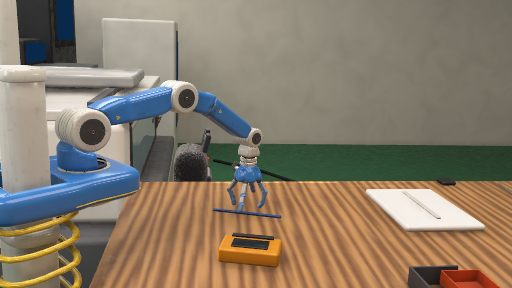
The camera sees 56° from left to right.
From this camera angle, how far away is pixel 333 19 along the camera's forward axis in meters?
6.25

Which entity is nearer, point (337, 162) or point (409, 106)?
point (337, 162)

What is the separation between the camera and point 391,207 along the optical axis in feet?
6.02

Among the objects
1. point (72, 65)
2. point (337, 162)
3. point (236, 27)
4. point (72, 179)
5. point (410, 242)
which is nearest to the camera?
point (72, 179)

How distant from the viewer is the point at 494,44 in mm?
6600

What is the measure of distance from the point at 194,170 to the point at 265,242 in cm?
108.6

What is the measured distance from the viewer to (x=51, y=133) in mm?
2077

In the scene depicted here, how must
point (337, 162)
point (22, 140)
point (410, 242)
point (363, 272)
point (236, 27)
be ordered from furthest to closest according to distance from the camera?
point (236, 27), point (337, 162), point (410, 242), point (363, 272), point (22, 140)

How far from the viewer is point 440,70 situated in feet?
21.61

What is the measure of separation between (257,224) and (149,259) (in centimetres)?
43.2

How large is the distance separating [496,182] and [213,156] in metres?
3.80

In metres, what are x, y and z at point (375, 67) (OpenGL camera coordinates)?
(1.616, 1.035, -6.463)

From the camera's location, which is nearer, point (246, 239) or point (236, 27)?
point (246, 239)

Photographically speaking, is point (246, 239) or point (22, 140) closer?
point (22, 140)

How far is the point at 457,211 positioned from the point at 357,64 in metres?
4.83

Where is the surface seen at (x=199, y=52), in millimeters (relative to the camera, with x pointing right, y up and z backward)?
(-725, 1174, -6130)

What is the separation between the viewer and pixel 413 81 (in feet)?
21.57

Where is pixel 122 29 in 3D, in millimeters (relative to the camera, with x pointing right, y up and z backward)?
(-1368, 1174, -4899)

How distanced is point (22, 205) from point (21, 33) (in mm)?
3785

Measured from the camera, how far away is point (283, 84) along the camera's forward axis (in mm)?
6358

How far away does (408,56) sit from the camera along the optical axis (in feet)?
21.28

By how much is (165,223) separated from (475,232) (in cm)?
109.2

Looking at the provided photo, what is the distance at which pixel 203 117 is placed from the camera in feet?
20.75
